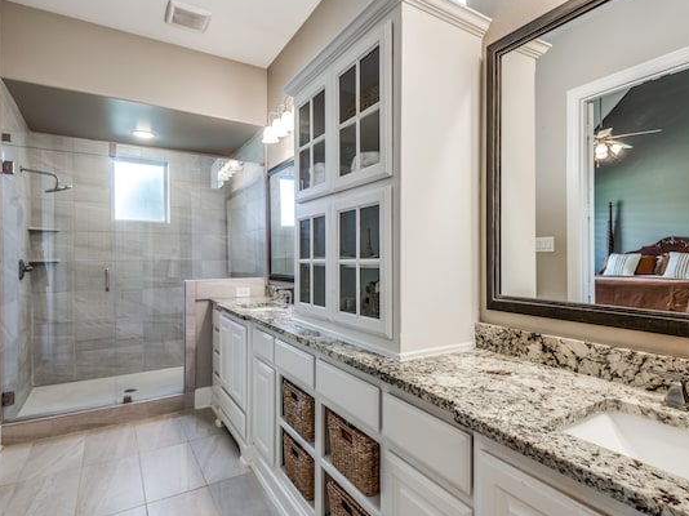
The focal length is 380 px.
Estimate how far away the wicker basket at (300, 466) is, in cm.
168.3
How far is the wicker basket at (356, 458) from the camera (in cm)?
129.1
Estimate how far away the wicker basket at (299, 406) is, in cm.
168.5
